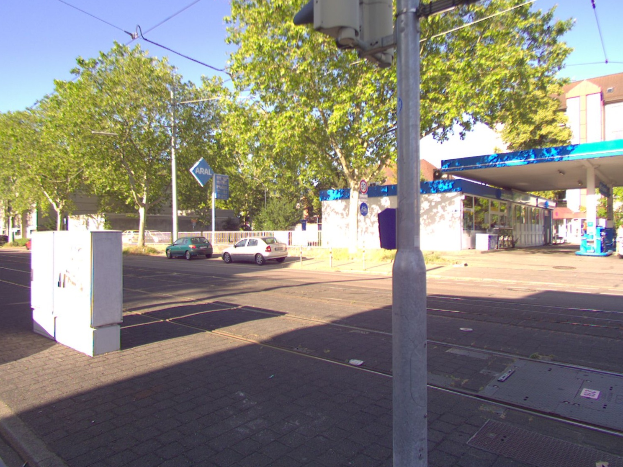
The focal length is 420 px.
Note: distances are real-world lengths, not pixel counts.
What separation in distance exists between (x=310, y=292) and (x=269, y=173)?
4613 cm

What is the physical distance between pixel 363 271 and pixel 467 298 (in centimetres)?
879

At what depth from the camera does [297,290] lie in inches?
392

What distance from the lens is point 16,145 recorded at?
138 feet

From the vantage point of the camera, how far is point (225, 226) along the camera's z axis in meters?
54.4

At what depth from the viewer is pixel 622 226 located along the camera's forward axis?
2198cm

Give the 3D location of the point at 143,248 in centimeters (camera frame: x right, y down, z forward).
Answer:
(-1286, 115, 3158)

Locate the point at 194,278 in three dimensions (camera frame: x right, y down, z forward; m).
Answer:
(-3.66, 1.37, 13.02)

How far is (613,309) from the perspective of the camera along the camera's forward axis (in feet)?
24.8

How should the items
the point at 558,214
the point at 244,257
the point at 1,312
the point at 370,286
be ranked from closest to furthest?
the point at 1,312
the point at 370,286
the point at 244,257
the point at 558,214

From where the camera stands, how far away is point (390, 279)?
14.1 metres

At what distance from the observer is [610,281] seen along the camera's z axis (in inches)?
511

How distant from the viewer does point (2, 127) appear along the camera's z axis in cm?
4056

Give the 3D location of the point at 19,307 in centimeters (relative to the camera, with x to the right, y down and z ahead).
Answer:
(-553, 137, 776)

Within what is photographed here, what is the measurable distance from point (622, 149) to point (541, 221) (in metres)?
21.5

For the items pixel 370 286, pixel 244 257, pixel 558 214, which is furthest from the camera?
pixel 558 214

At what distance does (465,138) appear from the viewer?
20.9 meters

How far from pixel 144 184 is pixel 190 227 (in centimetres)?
1732

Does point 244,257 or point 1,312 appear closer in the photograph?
point 1,312

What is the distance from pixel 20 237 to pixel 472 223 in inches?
2600

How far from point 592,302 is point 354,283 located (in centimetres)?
553

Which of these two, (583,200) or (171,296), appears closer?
(171,296)
